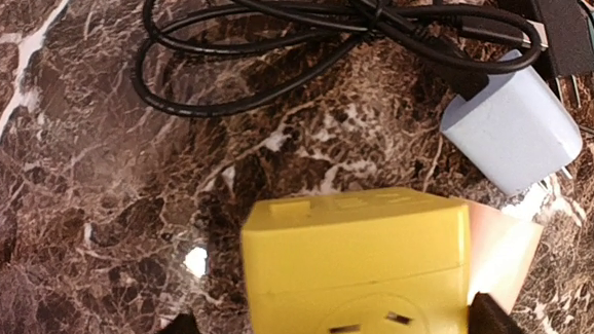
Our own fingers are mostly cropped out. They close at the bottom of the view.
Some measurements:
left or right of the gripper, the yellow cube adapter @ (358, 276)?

right

